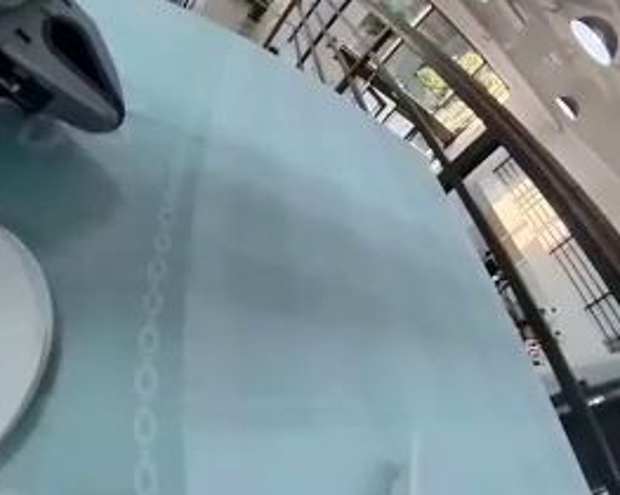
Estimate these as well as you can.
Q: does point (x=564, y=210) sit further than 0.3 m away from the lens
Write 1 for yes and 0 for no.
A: 1
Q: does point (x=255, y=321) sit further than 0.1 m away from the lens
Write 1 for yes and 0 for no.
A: 1
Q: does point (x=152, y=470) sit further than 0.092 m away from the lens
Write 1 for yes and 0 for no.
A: 1
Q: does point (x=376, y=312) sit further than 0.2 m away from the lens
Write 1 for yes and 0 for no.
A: 1
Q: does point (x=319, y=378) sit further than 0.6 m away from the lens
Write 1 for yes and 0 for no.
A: 0
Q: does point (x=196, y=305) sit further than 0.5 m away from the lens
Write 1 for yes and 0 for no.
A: 0
